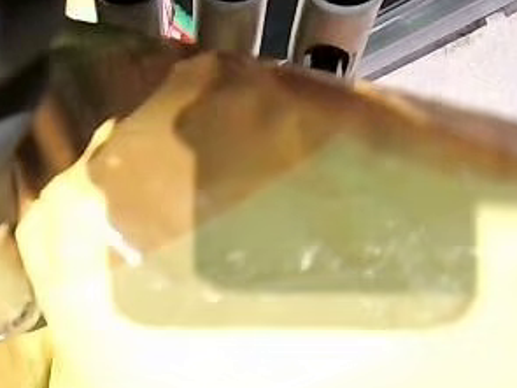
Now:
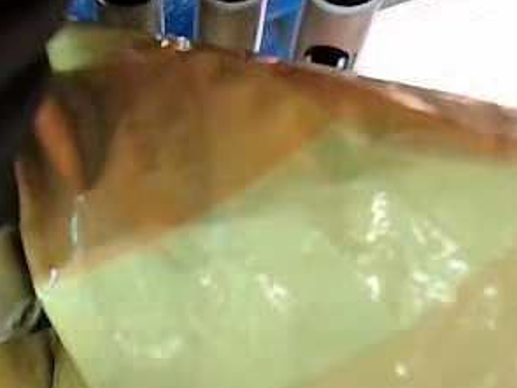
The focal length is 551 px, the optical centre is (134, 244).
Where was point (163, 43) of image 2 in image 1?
on the gripper
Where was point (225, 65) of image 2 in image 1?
on the gripper
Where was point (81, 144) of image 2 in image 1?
moved
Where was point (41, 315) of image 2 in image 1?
on the gripper
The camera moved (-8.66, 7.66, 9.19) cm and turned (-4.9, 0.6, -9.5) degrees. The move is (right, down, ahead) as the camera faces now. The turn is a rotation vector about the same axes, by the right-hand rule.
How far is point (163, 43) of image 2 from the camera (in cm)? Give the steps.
Same point in image 1: it moves with the camera, so can't triangulate
Depth ~ 10.3 cm
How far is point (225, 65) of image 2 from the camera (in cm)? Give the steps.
Same point in image 1: it moves with the camera, so can't triangulate
Depth ~ 9.7 cm
